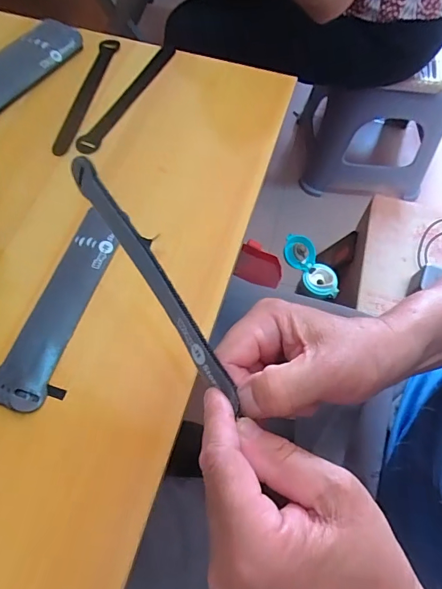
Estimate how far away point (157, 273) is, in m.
0.25
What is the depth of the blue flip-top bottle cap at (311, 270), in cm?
72.2
